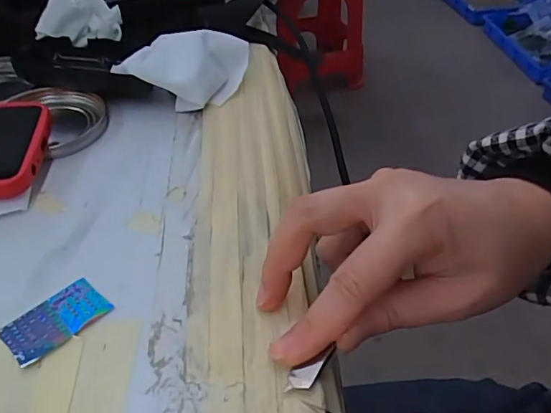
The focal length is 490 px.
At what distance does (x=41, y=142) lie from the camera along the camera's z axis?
0.289 meters

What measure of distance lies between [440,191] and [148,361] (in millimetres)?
143

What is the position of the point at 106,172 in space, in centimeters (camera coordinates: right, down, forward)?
(-10.6, -2.1, 30.1)

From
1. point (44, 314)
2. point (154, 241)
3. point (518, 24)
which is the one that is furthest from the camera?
point (518, 24)

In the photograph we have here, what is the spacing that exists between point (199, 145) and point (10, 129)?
19.9 centimetres

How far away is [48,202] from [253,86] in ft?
0.573

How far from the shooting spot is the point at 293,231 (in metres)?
0.212

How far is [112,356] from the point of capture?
0.207 metres

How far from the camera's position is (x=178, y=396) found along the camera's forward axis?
0.641 ft

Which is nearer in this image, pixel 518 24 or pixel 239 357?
pixel 239 357

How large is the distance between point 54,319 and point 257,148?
0.156 meters

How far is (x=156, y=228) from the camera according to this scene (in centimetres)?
26.7

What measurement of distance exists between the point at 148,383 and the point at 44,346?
0.050 meters

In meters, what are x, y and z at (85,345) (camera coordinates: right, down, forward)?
(-0.084, 0.061, 0.210)

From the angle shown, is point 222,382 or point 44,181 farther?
point 44,181

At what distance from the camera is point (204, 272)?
0.241 m

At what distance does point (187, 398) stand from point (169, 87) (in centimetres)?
21.0

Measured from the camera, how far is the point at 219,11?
424mm

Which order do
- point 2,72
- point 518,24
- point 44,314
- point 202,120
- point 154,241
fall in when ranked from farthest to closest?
point 518,24, point 2,72, point 202,120, point 154,241, point 44,314

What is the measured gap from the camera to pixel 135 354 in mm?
208

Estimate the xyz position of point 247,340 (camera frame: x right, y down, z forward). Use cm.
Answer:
(-1.2, 5.9, 21.3)

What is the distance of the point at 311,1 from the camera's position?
71.70 inches

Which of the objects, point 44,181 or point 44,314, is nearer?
point 44,314
